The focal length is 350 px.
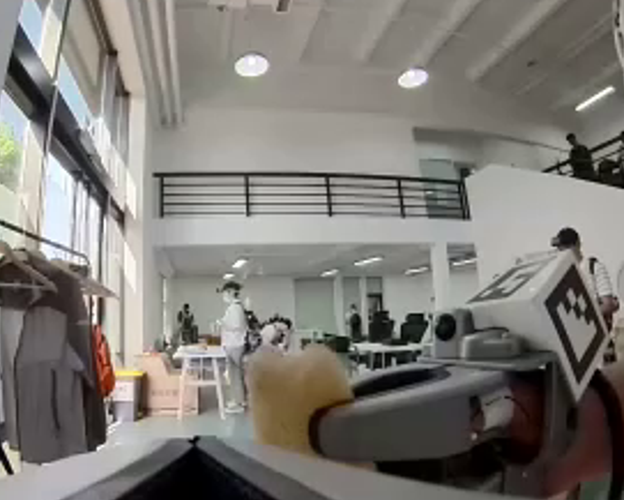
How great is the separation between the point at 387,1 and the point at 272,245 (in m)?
4.113

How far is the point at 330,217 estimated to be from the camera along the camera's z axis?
5.990m

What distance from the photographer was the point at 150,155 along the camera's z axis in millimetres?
4948

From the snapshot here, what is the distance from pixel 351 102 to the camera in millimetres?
6389

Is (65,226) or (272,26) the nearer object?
(65,226)

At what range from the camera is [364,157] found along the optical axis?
6.389 metres

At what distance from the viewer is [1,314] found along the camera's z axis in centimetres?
86.6

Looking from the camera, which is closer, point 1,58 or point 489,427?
point 489,427

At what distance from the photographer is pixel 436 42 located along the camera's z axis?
221.23 inches

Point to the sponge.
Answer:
(293, 390)

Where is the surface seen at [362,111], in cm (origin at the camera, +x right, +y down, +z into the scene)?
(102.2, -255.3, 653.6)

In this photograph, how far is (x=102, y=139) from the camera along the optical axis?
3.258 m

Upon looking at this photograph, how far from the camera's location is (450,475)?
188mm

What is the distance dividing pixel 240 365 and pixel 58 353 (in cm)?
296.2

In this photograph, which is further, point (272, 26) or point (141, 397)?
point (272, 26)

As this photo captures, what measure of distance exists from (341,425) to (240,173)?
5.742m

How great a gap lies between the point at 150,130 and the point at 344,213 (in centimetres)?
346.0

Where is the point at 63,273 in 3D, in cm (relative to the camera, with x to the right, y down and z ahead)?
(-84.5, 7.6, 98.2)
